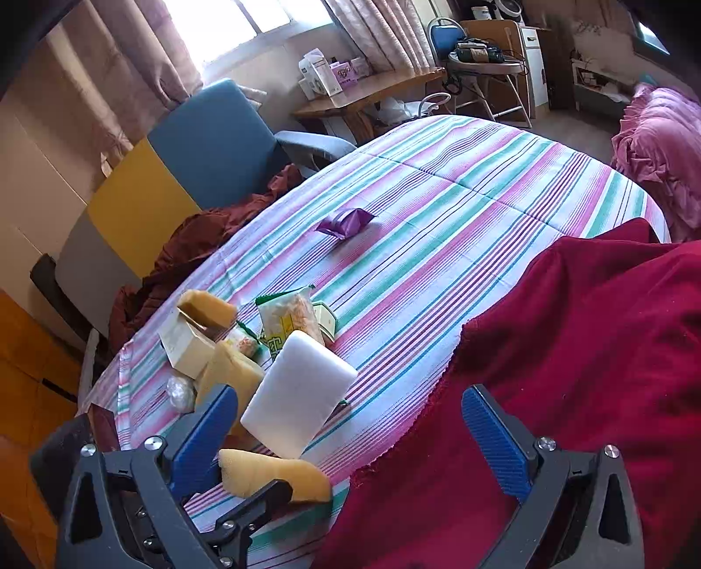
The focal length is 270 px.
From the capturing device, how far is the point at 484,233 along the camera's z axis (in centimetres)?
25.1

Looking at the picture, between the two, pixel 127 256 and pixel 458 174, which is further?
pixel 127 256

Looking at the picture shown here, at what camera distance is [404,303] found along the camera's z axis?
0.246 meters

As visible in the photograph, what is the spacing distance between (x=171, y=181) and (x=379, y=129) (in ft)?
2.560

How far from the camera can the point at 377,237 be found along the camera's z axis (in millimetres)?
312

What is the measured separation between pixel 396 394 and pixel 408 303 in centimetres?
8.6

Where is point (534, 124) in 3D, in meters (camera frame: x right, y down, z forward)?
(1.259, -1.238, 1.176)

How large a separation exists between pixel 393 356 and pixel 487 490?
132 millimetres

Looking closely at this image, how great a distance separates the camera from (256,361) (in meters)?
0.278

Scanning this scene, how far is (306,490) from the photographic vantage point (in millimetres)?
152

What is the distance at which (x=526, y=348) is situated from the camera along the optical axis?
160 millimetres

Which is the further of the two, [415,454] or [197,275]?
[197,275]

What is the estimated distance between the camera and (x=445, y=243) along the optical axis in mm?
265

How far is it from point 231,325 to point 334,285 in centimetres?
15.2

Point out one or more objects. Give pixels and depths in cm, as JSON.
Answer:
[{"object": "red cloth", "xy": [570, 350], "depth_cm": 13.8}]

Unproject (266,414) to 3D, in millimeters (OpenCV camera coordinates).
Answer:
(-64, 84, 192)

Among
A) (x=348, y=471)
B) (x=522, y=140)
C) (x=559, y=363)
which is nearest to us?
(x=559, y=363)

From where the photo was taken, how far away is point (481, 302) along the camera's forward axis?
21.3 cm
